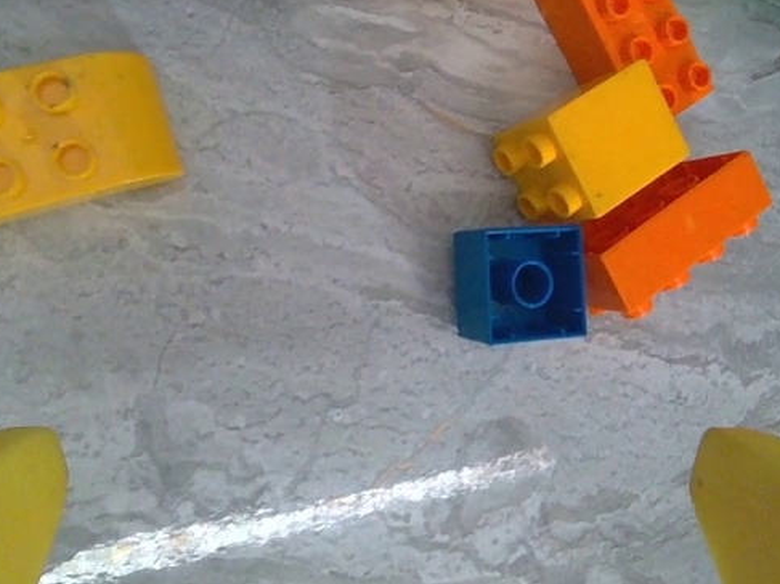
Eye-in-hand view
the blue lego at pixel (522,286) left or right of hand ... right
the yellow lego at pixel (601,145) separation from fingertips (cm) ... 12
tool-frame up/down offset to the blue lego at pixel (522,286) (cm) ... 2 down
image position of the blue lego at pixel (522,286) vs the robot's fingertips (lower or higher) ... higher
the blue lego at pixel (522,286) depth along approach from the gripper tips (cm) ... 9
